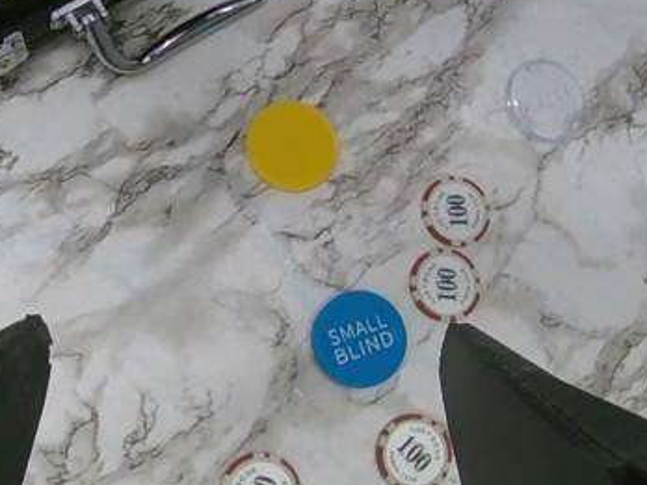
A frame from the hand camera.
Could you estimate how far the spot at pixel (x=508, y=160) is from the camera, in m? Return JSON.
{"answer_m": 0.427}
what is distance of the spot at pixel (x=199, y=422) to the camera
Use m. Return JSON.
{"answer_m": 0.352}
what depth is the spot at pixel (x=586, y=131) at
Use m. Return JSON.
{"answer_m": 0.445}
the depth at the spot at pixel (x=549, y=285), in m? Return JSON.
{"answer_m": 0.418}
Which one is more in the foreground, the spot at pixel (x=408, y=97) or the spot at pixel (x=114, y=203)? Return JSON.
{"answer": "spot at pixel (x=114, y=203)"}
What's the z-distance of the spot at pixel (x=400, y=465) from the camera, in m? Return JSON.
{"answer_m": 0.374}
